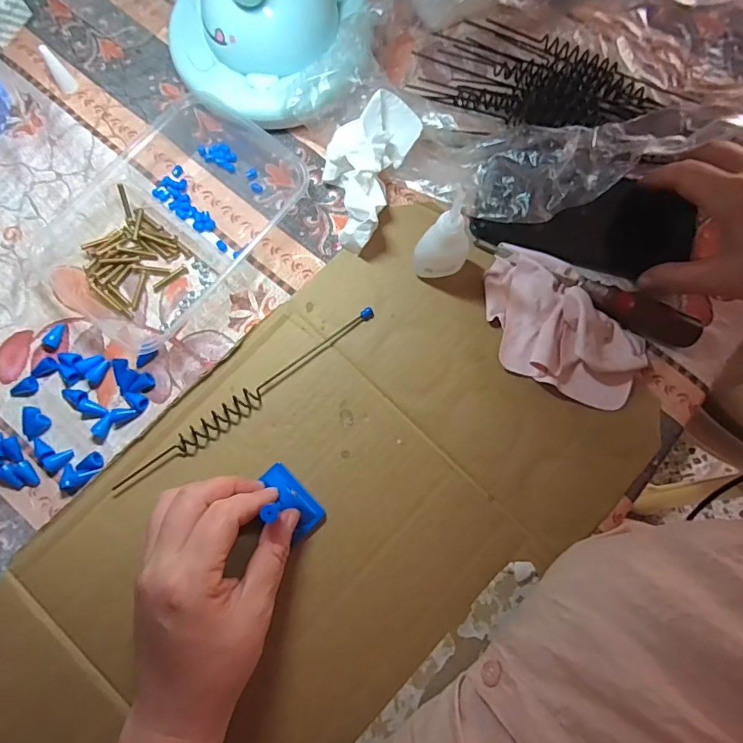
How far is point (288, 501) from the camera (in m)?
0.274
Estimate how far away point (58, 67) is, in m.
0.351
